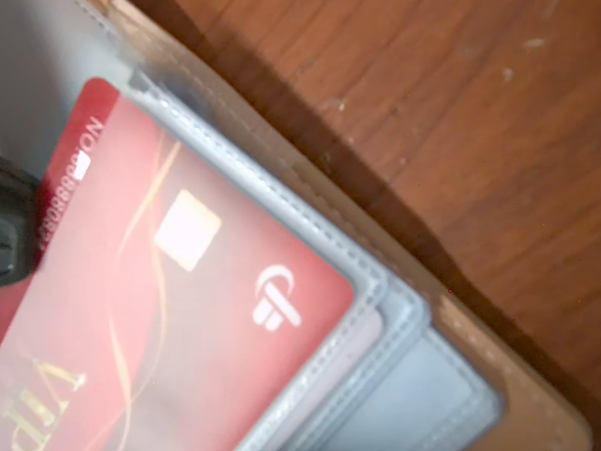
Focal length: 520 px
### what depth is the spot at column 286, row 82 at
89 mm

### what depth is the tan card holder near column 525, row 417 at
81 mm

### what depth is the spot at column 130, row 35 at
92 mm

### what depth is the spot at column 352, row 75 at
84 mm

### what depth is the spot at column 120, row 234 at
90 mm

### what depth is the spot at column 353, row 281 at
81 mm

